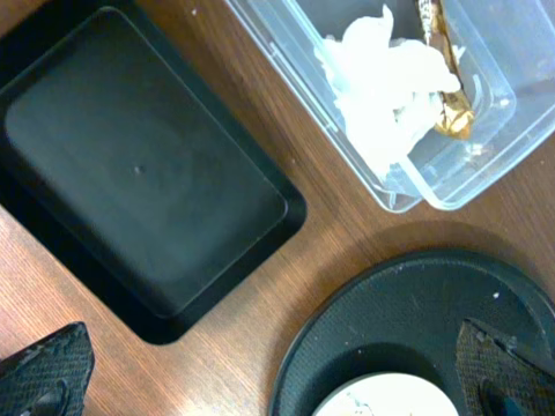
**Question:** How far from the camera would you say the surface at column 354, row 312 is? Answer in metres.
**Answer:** 0.390 m, roughly.

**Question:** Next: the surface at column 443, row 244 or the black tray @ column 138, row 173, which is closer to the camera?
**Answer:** the black tray @ column 138, row 173

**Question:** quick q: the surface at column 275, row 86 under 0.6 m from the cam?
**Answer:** yes

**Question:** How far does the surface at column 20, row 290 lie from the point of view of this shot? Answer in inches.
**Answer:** The camera is 13.3 in from the surface at column 20, row 290.

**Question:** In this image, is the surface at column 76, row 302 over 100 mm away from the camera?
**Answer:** yes

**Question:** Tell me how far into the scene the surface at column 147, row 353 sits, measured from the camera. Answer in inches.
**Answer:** 14.2 in.

